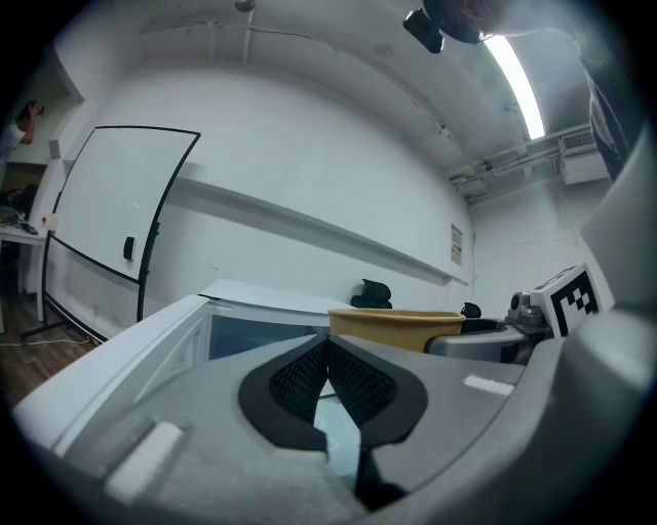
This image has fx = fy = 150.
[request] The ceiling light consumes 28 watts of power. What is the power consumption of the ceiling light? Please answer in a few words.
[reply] 28 watts
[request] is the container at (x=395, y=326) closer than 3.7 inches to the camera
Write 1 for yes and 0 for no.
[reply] 0
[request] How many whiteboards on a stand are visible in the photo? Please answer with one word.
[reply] One
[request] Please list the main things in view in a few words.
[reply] Whiteboard, gripper, yellow tub, white container, ceiling light, person
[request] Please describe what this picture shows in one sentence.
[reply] A fisheye view shows a gripper with black textured fingers in front of containers in a white-walled room, with a framed whiteboard to the left.
